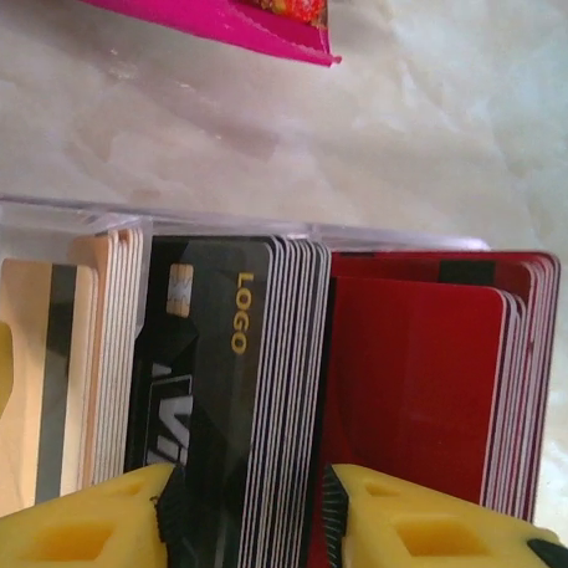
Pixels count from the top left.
A lid slides in horizontally and hides the red cards seen at (414,374) only after hiding the black cards seen at (229,374). From which side of the image does it enter: right or left? -> Left.
If the red cards seen at (414,374) were shoved to the left across the picture, would it head toward the middle or the edge? -> The middle.
